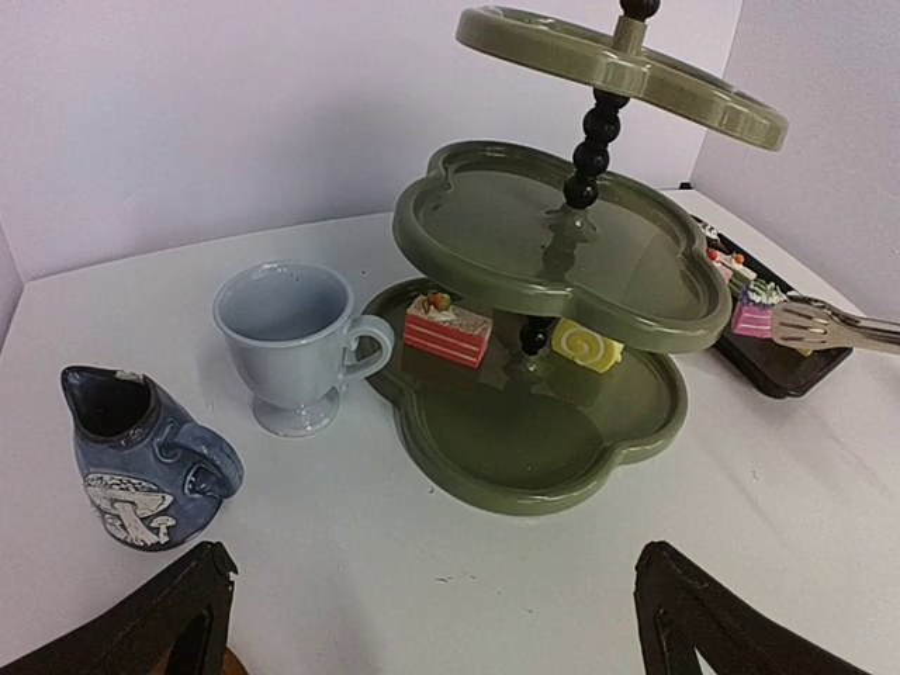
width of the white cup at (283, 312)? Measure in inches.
approx. 4.0 inches
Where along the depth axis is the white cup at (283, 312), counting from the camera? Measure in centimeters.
approx. 32.1 centimeters
